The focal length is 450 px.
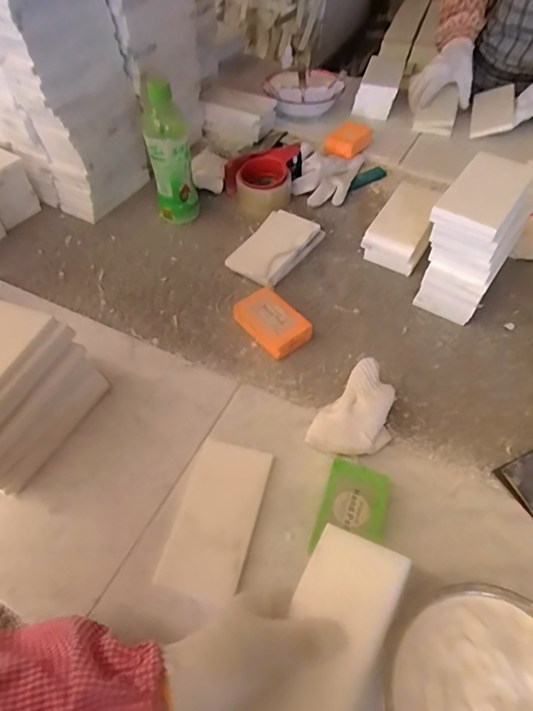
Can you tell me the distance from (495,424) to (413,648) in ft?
0.92

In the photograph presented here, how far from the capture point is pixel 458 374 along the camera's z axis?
573 mm

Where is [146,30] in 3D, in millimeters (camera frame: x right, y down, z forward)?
(-196, -528, 736)

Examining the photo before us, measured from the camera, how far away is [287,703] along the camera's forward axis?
0.31 m

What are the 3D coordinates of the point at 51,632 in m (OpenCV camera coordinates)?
(-0.158, 0.203, 0.333)

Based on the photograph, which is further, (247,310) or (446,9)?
(446,9)

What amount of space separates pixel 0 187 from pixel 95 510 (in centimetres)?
54.3

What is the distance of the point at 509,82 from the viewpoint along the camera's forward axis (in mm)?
993

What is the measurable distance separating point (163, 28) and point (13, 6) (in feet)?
0.77

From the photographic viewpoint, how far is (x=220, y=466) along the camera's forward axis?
1.558 ft

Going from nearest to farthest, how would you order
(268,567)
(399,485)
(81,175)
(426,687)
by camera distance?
1. (426,687)
2. (268,567)
3. (399,485)
4. (81,175)

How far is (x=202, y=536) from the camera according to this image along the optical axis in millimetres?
431

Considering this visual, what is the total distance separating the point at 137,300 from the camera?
65.4 centimetres

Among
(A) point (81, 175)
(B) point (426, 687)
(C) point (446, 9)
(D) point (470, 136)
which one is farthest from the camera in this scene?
(C) point (446, 9)

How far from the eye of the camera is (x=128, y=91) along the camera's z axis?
0.77 m

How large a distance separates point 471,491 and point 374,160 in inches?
25.70

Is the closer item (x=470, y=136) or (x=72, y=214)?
(x=72, y=214)

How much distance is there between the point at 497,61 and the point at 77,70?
875 millimetres

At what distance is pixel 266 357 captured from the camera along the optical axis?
0.59 meters

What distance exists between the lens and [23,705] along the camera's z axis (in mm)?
275

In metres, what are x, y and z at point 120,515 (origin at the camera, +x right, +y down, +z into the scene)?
(-0.147, 0.160, 0.455)

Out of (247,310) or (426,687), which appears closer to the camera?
(426,687)

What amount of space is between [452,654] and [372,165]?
2.600 feet
